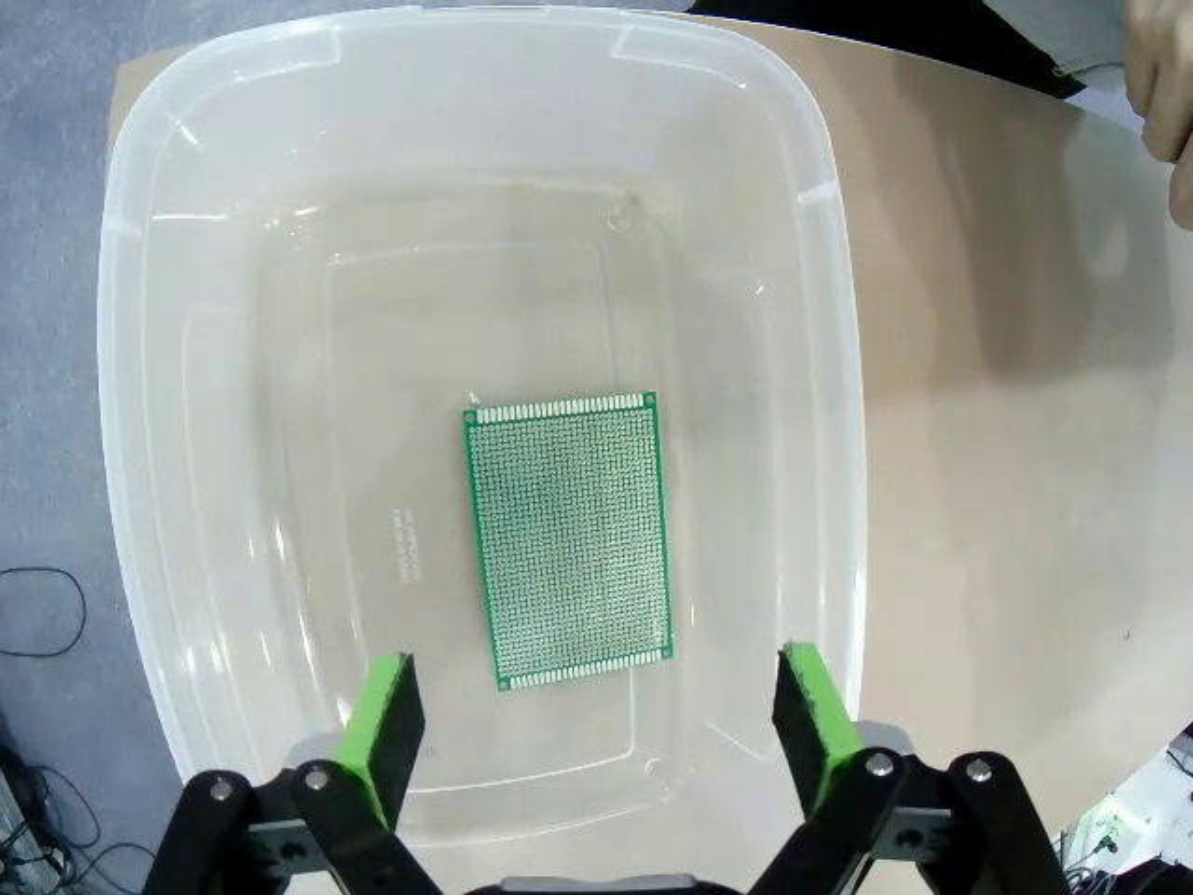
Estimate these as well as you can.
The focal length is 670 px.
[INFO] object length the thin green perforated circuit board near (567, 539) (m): 0.12
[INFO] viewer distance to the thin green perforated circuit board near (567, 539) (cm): 27
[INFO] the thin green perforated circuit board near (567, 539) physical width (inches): 3
